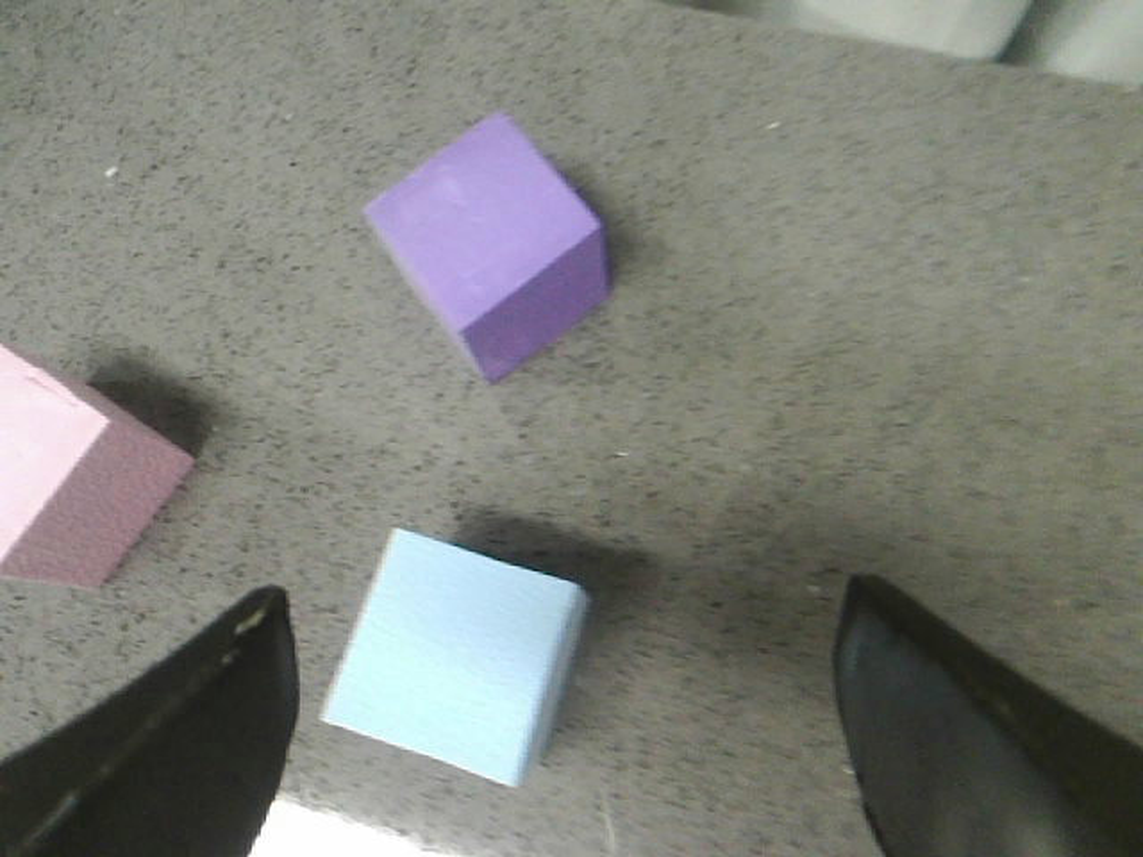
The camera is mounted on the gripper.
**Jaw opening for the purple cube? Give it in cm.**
6.3

